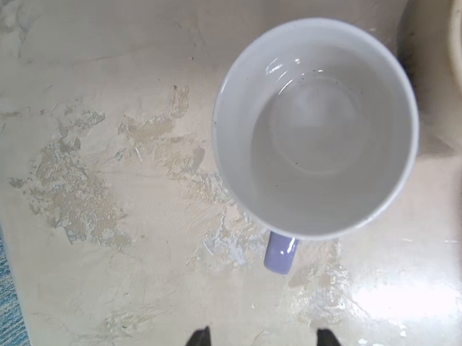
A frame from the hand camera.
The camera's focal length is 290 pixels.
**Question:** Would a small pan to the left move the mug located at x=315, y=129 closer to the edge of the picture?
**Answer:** yes

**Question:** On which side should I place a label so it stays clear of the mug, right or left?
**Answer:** left

